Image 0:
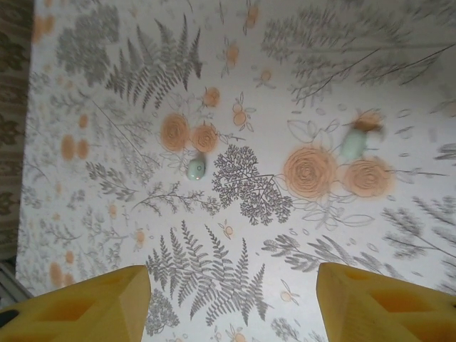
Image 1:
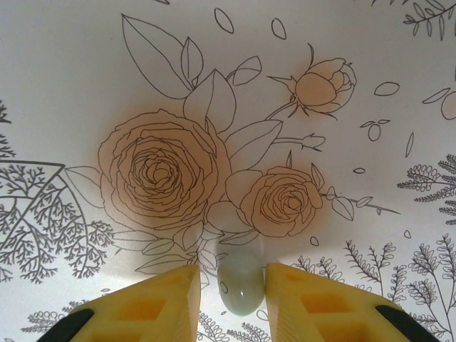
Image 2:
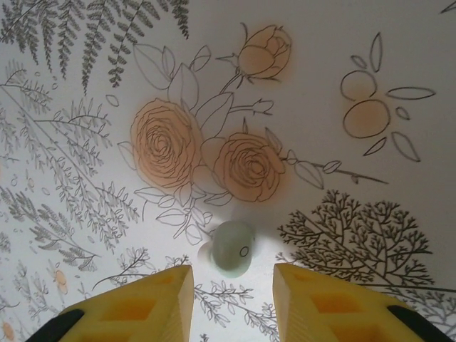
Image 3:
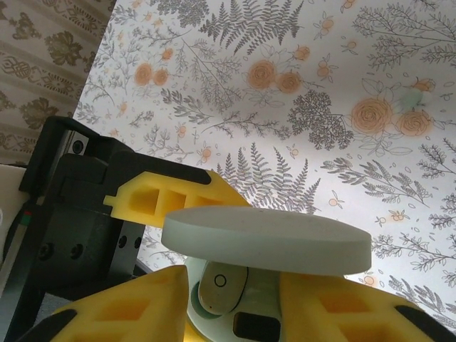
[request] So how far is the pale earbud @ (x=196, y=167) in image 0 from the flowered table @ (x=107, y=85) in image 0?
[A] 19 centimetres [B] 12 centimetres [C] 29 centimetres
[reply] A
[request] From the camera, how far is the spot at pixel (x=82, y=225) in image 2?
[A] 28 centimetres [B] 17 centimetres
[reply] B
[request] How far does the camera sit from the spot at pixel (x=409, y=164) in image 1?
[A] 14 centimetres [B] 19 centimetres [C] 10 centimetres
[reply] C
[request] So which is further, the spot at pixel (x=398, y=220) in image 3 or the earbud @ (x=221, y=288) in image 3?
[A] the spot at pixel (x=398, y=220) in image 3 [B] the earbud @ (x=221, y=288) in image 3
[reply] A
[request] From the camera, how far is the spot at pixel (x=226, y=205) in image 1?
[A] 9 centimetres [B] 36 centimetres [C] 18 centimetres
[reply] A
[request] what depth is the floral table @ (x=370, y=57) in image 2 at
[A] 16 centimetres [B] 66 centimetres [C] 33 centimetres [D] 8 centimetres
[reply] D
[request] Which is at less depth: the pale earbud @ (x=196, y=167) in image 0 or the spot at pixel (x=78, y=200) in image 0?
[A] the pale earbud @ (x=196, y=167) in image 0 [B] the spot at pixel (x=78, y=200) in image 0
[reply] A
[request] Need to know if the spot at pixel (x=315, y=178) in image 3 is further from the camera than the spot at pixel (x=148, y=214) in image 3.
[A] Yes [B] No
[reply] A
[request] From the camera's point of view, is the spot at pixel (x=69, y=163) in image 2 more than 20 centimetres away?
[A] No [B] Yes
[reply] A
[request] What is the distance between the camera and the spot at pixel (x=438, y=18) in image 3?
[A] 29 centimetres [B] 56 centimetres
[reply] A
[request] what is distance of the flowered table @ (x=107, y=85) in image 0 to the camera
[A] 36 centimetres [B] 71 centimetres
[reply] A
